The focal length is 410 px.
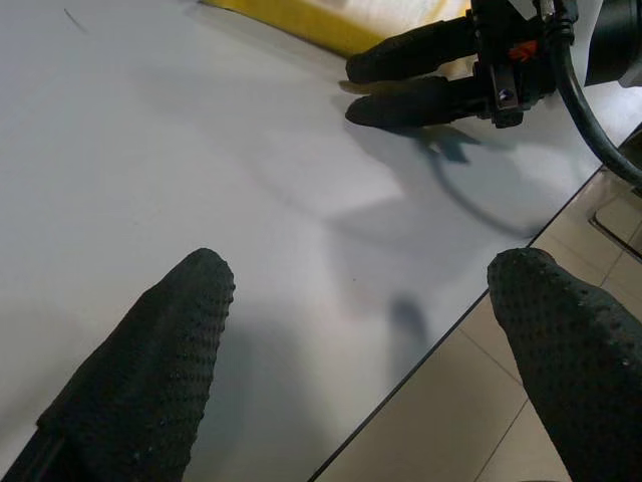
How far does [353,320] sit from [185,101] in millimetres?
145

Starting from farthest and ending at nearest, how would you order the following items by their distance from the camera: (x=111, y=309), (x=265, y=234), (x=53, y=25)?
(x=53, y=25), (x=265, y=234), (x=111, y=309)

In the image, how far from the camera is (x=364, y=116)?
229 millimetres

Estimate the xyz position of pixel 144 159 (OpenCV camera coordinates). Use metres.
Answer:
(-0.079, -0.037, 0.182)

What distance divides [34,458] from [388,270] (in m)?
0.136

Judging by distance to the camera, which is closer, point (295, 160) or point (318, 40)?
point (295, 160)

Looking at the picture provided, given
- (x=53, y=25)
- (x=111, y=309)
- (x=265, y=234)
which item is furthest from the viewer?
(x=53, y=25)

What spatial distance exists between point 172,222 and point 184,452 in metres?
0.109

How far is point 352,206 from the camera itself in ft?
0.620

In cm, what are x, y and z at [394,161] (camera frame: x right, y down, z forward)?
(3.9, -4.2, 21.6)

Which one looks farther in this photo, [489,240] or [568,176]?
[568,176]

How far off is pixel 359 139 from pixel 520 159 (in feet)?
0.332

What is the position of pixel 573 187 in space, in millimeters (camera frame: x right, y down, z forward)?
(147, -32, 236)

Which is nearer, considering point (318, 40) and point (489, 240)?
point (489, 240)

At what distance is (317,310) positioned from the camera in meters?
0.152

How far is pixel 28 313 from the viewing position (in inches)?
5.10

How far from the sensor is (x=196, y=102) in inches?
8.42

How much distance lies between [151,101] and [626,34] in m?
0.220

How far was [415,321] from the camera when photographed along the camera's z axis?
0.158 metres

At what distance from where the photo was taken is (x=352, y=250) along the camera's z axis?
0.173 m

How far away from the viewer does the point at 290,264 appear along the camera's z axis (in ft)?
0.530

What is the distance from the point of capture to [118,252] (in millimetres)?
150

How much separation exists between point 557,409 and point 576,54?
6.20 inches
